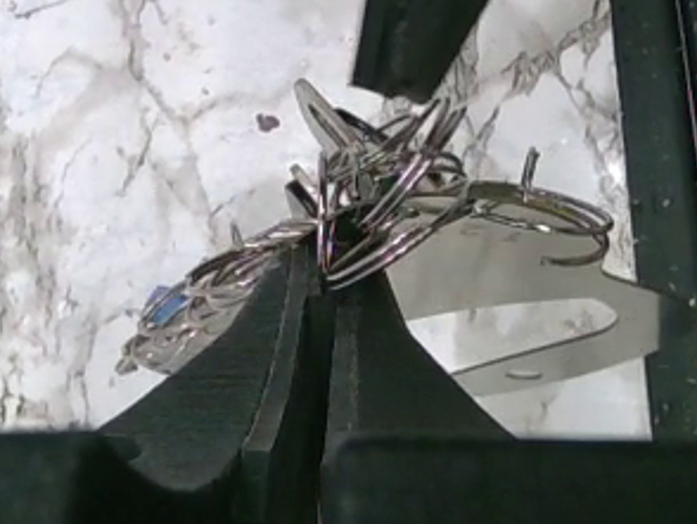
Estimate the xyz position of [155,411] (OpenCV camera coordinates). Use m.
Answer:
(-0.018, 0.013, 0.087)

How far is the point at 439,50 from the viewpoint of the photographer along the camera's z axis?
0.096 meters

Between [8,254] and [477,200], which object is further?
[8,254]

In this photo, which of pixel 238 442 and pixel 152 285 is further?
pixel 152 285

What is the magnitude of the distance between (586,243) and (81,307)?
0.243 m

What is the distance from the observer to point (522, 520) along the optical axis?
33 mm

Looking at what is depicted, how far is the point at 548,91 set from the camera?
361 millimetres

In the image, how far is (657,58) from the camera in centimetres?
36.4

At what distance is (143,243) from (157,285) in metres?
0.018

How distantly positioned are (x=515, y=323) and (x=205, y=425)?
0.877 ft

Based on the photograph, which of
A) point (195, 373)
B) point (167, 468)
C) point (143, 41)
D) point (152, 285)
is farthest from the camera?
point (143, 41)

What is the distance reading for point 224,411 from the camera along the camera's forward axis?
0.087 m

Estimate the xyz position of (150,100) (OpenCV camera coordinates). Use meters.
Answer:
(-0.081, -0.066, 0.379)

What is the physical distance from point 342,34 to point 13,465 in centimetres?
35.6

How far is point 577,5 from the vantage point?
369 mm

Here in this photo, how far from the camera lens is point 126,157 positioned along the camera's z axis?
374mm

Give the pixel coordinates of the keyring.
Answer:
(401, 190)

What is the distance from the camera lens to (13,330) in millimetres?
361
